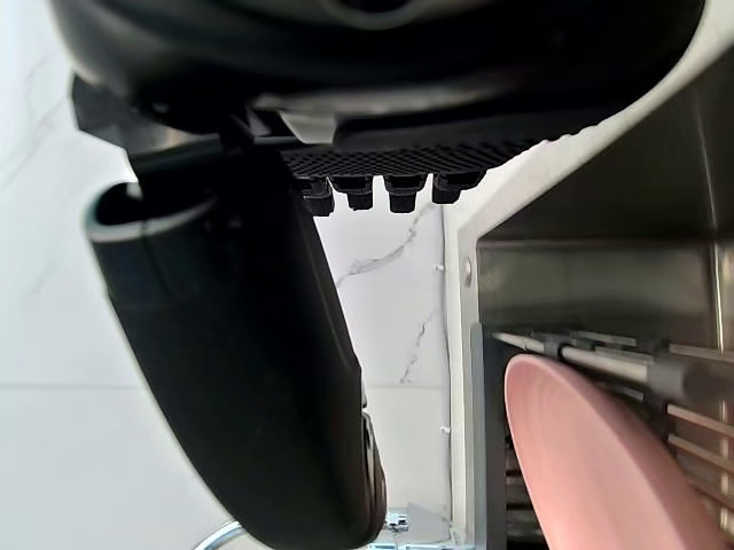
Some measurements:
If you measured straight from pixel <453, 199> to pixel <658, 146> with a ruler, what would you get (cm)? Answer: About 12.2 centimeters.
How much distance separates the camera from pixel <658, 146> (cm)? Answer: About 16.4 centimeters.
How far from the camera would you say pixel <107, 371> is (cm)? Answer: About 45.2 centimeters.
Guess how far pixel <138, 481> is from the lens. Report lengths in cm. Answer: About 44.8 centimeters.
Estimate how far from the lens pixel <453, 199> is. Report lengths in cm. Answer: About 12.2 centimeters.
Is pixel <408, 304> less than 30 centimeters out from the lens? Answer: No.
